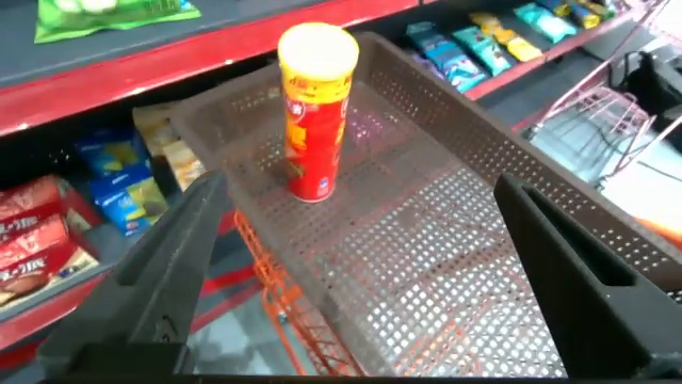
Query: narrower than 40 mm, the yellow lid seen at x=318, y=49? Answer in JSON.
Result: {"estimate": false}
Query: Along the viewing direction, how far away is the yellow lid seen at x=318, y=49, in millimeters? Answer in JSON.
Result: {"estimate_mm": 298}
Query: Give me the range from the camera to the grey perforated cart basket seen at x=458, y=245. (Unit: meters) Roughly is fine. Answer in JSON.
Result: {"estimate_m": 0.45}
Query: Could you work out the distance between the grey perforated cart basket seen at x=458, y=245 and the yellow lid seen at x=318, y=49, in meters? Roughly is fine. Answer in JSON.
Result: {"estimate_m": 0.30}
